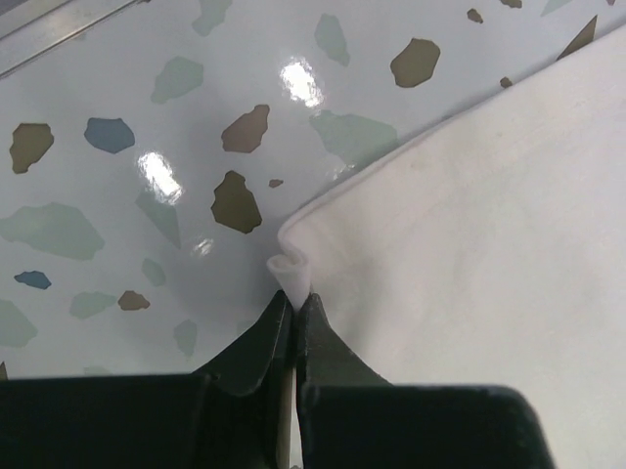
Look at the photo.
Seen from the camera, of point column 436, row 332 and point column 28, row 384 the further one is point column 436, row 332.
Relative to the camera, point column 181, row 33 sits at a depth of 0.12 m.
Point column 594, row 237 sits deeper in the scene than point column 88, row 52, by 0.04 m.
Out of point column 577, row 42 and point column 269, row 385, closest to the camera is point column 269, row 385.
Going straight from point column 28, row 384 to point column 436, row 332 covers 0.15 m.
